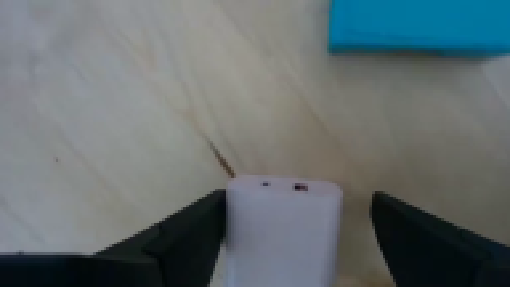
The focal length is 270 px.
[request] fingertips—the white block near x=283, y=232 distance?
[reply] 0.7 inches
